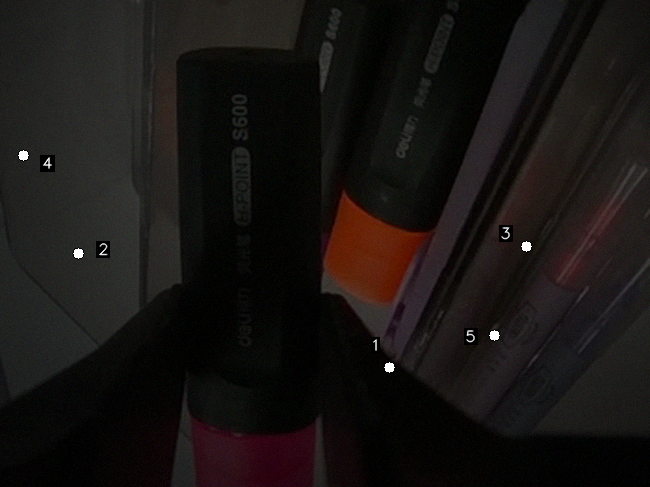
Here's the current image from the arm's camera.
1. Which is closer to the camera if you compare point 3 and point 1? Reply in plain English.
Point 1 is closer to the camera.
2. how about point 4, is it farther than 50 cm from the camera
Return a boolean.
False
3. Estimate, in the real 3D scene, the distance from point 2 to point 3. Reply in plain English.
It comes to 17.0 cm.
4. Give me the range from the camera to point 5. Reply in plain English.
Depth: 20.2 cm.
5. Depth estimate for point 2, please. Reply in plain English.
Maybe 27.4 cm.
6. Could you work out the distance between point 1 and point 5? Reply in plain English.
It comes to 10.6 cm.
